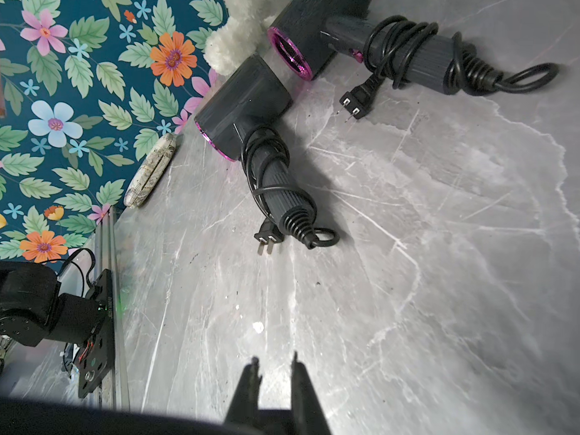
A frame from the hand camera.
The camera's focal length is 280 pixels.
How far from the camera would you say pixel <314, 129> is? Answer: The depth is 33 centimeters.
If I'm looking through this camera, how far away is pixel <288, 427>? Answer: The camera is 7 centimeters from pixel <288, 427>.
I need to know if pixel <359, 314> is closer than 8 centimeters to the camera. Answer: nope
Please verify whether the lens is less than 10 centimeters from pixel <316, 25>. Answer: nope
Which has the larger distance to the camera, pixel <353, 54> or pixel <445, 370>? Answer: I think pixel <353, 54>.
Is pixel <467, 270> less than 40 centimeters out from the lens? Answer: yep
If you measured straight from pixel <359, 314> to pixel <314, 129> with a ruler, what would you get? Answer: 20 centimeters or so.
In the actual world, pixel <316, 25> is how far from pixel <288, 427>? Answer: About 34 centimeters, straight-line.
